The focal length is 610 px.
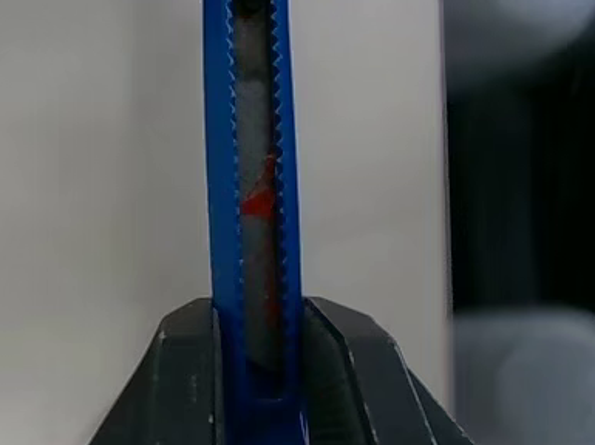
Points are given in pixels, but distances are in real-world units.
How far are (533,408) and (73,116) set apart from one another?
26.7 cm

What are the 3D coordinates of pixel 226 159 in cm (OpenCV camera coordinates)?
(-1.1, -0.9, 9.2)

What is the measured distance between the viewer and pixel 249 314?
0.090 metres

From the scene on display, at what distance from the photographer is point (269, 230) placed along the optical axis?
93mm

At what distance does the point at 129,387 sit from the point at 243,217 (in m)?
0.034

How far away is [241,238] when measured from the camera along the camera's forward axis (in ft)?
0.303

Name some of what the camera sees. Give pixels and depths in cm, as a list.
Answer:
- cutter [252,183]: 9.4 cm

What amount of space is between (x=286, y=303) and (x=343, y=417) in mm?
25

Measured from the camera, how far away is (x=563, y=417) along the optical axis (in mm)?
287

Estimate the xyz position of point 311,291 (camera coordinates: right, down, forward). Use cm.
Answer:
(0.2, 1.3, 11.1)

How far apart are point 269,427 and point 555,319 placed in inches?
10.01

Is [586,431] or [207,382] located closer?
[207,382]

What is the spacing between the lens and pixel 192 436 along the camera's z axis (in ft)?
0.201

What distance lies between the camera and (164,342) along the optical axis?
0.240 feet

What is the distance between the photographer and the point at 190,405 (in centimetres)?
6.4

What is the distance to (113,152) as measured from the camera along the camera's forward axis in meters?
0.104

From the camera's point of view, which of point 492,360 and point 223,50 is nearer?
point 223,50
